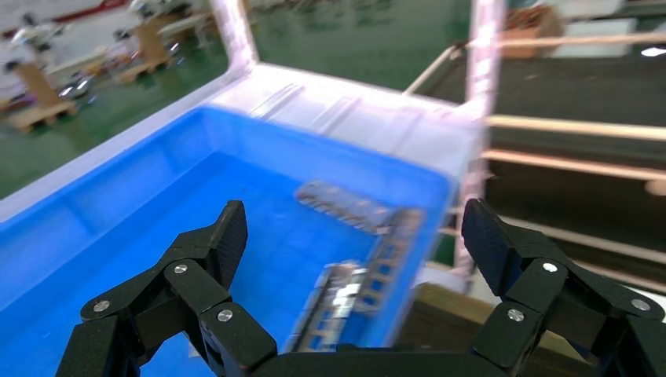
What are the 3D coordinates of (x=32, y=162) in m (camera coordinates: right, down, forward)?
(-2.536, -0.250, 2.850)

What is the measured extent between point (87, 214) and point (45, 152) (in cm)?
341.2

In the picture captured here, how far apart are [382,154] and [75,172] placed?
18.06 inches

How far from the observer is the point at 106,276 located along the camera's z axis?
0.36m

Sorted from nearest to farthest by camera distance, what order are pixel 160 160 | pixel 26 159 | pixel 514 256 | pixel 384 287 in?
pixel 514 256
pixel 384 287
pixel 160 160
pixel 26 159

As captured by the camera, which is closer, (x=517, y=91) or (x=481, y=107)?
(x=481, y=107)

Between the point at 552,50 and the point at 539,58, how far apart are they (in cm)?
5.8

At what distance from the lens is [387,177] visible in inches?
15.10

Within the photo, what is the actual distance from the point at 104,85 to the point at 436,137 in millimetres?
4500

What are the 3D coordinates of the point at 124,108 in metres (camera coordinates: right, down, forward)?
(-2.137, -0.857, 3.462)

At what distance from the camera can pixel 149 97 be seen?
3613 millimetres

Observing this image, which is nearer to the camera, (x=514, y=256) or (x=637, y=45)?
(x=514, y=256)

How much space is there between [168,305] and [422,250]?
239mm

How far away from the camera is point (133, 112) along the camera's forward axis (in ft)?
11.17

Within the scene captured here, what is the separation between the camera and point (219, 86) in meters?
0.71

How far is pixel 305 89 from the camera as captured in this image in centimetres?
69.3

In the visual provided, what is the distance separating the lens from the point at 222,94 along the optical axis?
0.69 m

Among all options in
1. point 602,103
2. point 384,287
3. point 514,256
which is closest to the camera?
point 514,256

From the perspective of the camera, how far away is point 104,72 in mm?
3934

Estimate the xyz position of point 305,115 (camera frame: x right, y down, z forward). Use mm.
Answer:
(-52, -139, 617)

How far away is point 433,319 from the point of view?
0.57m

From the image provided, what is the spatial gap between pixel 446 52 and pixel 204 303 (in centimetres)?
177.6
